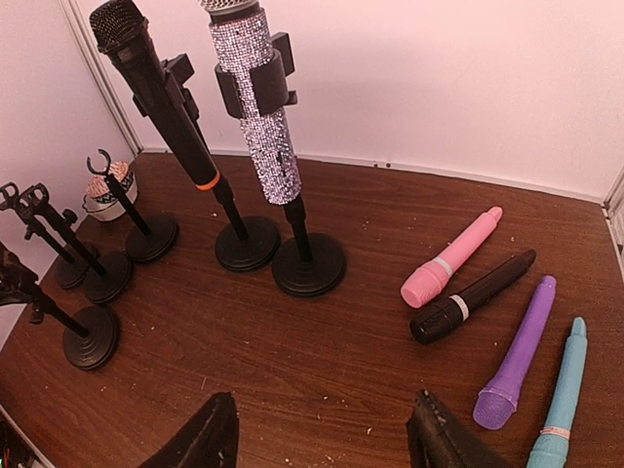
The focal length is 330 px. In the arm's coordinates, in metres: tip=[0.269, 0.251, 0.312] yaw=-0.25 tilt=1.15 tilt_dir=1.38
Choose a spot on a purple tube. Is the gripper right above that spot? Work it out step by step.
Purple tube: pixel (497, 404)
Spot straight below the gripper: (356, 456)
Error right in the picture ≈ 0.160 m
Error up in the picture ≈ 0.033 m
Picture right, in the arm's axes = (cos(yaw), sin(yaw)) = (cos(-0.25), sin(-0.25)) = (0.969, -0.247)
Picture up, in the arm's axes = (-sin(yaw), cos(yaw)) = (0.247, 0.969)
Move = error right × picture right + error up × picture up = 0.160 × (0.969, -0.247) + 0.033 × (0.247, 0.969) = (0.163, -0.008) m
New position = tip + move = (0.269, 0.251) + (0.163, -0.008) = (0.432, 0.243) m
Distance to move = √(0.163² + (-0.008)²) = 0.163 m
Lined up (within 0.02 m)? 0.163 ≥ 0.02, so no
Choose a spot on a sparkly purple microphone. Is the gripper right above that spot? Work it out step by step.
Sparkly purple microphone: pixel (254, 67)
Spot straight below the gripper: (356, 456)
Error right in the picture ≈ -0.040 m
Error up in the picture ≈ 0.206 m
Picture right, in the arm's axes = (cos(yaw), sin(yaw)) = (cos(-0.25), sin(-0.25)) = (0.969, -0.247)
Picture up, in the arm's axes = (-sin(yaw), cos(yaw)) = (0.247, 0.969)
Move = error right × picture right + error up × picture up = -0.040 × (0.969, -0.247) + 0.206 × (0.247, 0.969) = (0.012, 0.209) m
New position = tip + move = (0.269, 0.251) + (0.012, 0.209) = (0.281, 0.460) m
Distance to move = √(0.012² + 0.209²) = 0.209 m
Lined up (within 0.02 m)? 0.209 ≥ 0.02, so no
